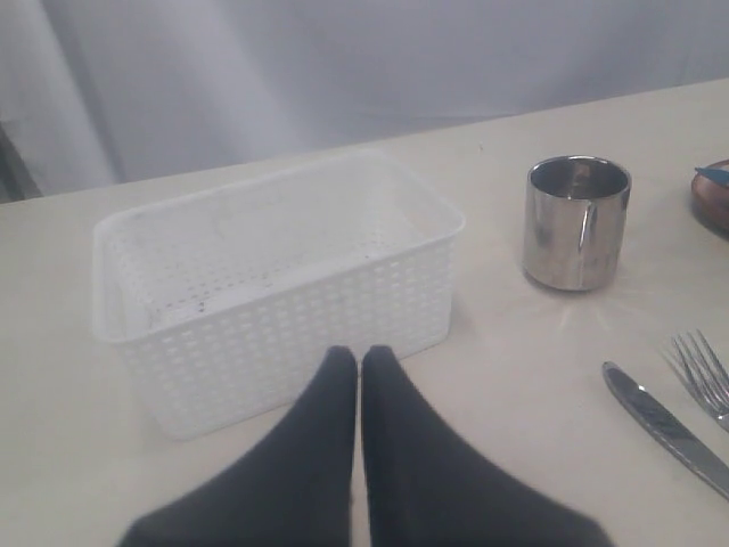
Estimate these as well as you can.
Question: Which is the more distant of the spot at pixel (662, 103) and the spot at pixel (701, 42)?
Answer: The spot at pixel (701, 42).

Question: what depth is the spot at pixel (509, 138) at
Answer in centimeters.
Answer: 65.1 cm.

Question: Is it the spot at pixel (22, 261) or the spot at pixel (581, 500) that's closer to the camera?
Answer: The spot at pixel (581, 500).

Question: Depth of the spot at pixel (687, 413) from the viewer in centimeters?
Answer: 31.7 cm.

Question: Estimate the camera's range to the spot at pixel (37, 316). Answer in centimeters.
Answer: 45.8 cm.

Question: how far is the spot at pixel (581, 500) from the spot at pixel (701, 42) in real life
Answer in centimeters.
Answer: 81.8 cm.

